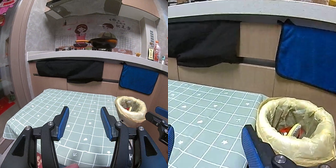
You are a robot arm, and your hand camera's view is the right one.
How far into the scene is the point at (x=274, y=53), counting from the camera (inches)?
22.2 in

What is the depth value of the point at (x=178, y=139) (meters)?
0.361 m

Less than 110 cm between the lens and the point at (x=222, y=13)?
yes

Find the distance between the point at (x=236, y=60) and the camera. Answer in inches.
24.1 in

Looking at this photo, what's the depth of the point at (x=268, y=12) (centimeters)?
49.0 cm

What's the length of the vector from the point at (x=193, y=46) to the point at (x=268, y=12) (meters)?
0.333 m

